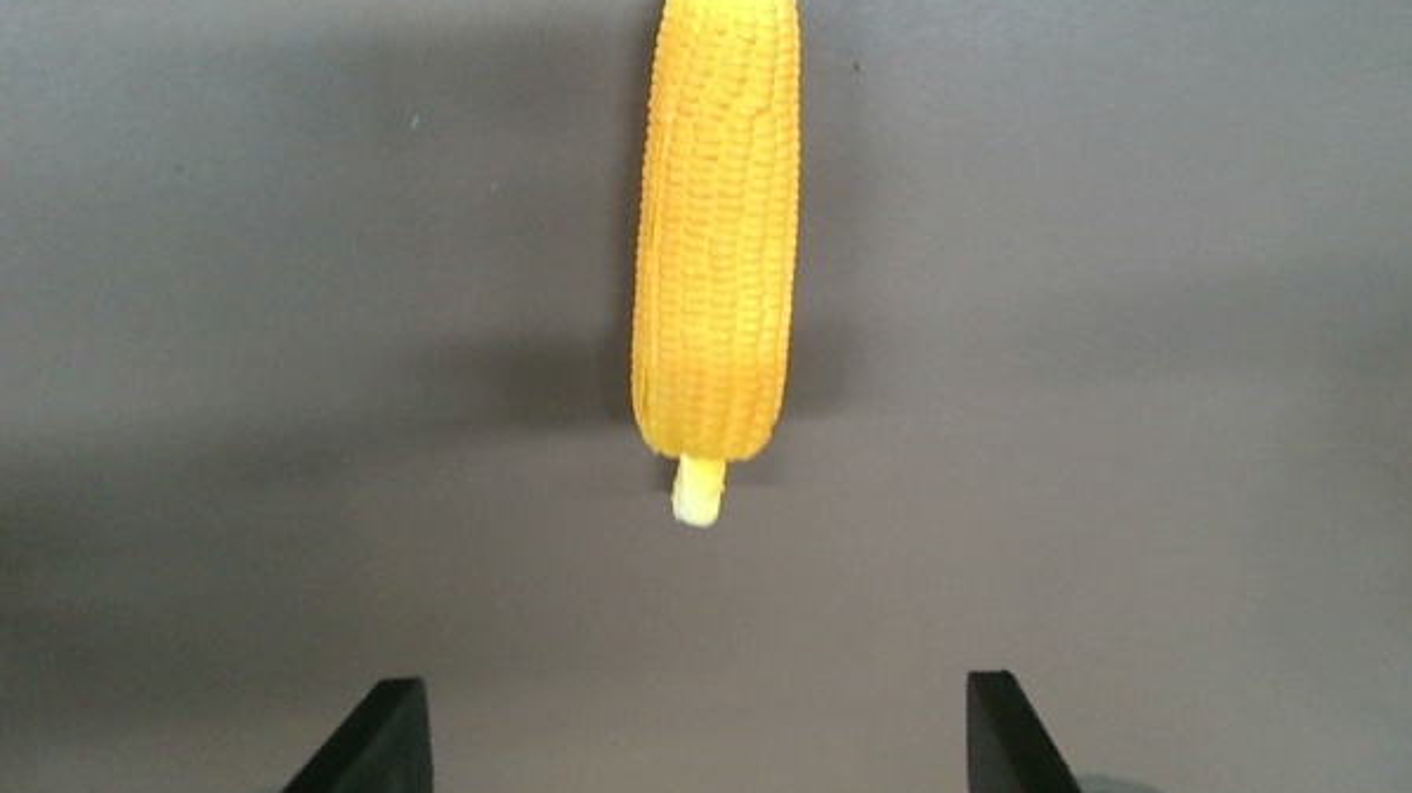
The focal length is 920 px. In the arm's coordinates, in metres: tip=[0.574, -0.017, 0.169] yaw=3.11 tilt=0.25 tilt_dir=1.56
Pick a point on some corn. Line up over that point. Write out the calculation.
Corn: at (716, 256)
Spot straight below the gripper: (718, 408)
Gap right in the image ~ 0.001 m
Gap up in the image ~ 0.047 m
Image right, in the arm's axes = (cos(yaw), sin(yaw)) = (cos(3.11), sin(3.11)) = (-1.000, 0.032)
Image up, in the arm's axes = (-sin(yaw), cos(yaw)) = (-0.032, -1.000)
Move = gap right * image right + gap up * image up = 0.001 * (-1.000, 0.032) + 0.047 * (-0.032, -1.000) = (-0.003, -0.047) m
Goal = tip + move = (0.574, -0.017) + (-0.003, -0.047) = (0.571, -0.064) m
Length of the move = sqrt((-0.003)**2 + (-0.047)**2) = 0.047 m
Already lined up (within 0.02 m)? 0.047 >= 0.02, so no
